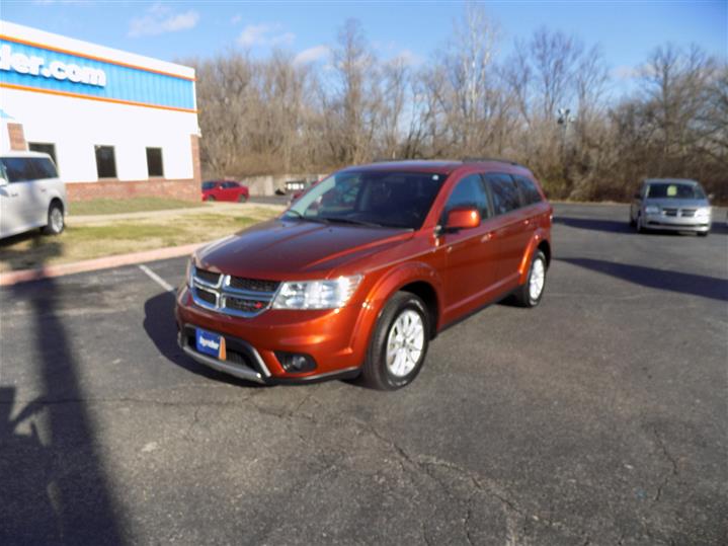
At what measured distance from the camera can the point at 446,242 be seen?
4298 mm

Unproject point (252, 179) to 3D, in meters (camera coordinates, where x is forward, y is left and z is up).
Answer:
(49.46, 10.73, 8.98)

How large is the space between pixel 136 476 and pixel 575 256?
9.55 meters

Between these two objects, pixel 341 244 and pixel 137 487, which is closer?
pixel 137 487

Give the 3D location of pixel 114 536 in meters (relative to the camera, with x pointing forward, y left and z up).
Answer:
(2.38, 1.16, -1.22)

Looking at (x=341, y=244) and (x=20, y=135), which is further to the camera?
(x=20, y=135)

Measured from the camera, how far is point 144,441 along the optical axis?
320 centimetres

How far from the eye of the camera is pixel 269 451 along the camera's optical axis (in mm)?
3103

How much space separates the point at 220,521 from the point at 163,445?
2.84 feet

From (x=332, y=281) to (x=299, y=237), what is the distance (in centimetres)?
76

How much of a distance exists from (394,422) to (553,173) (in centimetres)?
3519

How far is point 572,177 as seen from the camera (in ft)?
112

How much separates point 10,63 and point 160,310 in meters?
15.8

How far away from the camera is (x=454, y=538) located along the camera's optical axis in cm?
237

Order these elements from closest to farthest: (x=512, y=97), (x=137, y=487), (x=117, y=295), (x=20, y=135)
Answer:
(x=137, y=487)
(x=117, y=295)
(x=20, y=135)
(x=512, y=97)

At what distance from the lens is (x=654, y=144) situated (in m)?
33.8

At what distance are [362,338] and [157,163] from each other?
2212 centimetres

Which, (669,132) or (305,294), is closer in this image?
(305,294)

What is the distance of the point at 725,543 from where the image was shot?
2344 millimetres

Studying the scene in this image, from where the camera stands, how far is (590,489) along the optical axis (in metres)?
2.73

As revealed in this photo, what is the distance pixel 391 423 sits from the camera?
11.2 ft

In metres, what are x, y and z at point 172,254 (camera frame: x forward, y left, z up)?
(10.21, 3.81, 0.36)

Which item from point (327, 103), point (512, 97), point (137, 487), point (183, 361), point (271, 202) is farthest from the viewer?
point (327, 103)
